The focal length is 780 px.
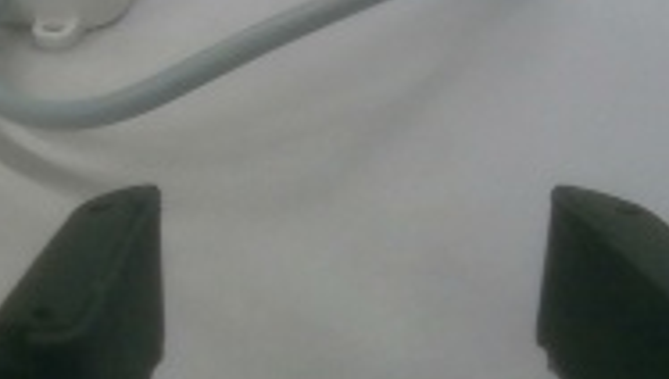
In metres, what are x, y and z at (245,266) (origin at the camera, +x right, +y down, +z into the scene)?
(-0.020, 0.017, 0.176)

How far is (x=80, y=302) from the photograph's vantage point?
0.071 metres

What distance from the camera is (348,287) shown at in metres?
0.172

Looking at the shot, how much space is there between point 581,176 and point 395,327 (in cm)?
6.4

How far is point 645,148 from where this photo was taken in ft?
0.662

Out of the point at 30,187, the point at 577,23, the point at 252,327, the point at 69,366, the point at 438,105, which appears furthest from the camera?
the point at 577,23

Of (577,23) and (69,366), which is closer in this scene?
(69,366)

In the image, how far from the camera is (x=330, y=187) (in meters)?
0.192

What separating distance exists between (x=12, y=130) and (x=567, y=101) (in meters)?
0.150

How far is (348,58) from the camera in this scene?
225mm

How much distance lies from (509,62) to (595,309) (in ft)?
0.480

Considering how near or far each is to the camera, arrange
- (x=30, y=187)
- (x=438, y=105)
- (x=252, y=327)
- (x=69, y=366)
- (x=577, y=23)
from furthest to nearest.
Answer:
(x=577, y=23)
(x=438, y=105)
(x=30, y=187)
(x=252, y=327)
(x=69, y=366)

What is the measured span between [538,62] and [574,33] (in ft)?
0.061

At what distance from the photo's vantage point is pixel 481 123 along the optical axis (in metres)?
0.208

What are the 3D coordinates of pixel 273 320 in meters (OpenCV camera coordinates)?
(-0.013, 0.028, 0.166)

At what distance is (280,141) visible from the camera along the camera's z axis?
20.2 centimetres

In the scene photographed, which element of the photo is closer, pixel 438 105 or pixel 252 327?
pixel 252 327

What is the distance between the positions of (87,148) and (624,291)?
0.498ft

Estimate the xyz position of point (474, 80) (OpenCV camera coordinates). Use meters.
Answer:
(0.038, -0.030, 0.219)

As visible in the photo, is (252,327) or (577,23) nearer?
(252,327)

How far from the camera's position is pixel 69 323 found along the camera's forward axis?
68 millimetres

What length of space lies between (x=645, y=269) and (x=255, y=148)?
0.132 m

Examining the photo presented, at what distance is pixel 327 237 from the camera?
0.596 feet
